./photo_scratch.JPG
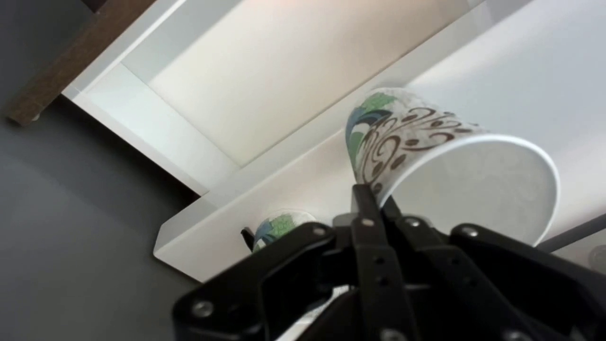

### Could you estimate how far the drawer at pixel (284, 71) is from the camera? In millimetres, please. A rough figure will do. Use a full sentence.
From the lens, the drawer at pixel (284, 71) is about 386 mm away.

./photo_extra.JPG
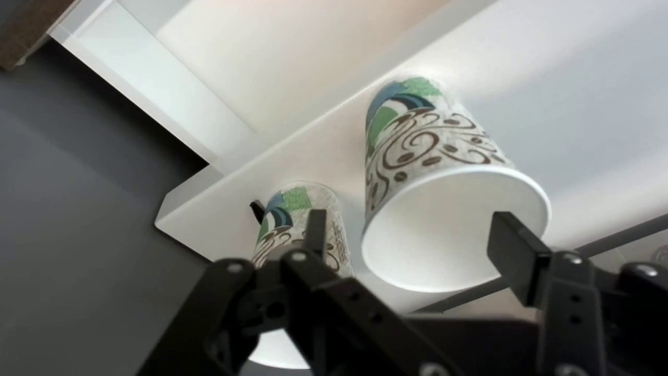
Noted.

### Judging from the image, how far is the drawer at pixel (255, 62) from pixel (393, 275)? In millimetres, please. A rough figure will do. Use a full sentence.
The real-world distance between the drawer at pixel (255, 62) and pixel (393, 275) is approximately 285 mm.

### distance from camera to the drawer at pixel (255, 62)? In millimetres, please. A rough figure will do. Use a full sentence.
Measured from the camera, the drawer at pixel (255, 62) is 391 mm away.

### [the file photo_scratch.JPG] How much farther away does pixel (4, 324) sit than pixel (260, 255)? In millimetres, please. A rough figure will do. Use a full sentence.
Along the viewing axis, pixel (4, 324) lies beyond pixel (260, 255) by 123 mm.

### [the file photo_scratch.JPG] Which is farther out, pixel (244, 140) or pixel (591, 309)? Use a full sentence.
Between pixel (244, 140) and pixel (591, 309), the greater distance from the camera belongs to pixel (244, 140).

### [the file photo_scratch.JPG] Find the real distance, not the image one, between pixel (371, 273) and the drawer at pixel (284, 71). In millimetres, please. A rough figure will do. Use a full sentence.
The distance of pixel (371, 273) from the drawer at pixel (284, 71) is about 328 mm.

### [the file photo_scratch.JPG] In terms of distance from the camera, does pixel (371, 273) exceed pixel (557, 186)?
No.

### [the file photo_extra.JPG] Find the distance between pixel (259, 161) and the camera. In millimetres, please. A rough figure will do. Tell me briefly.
The distance from the camera to pixel (259, 161) is 291 mm.

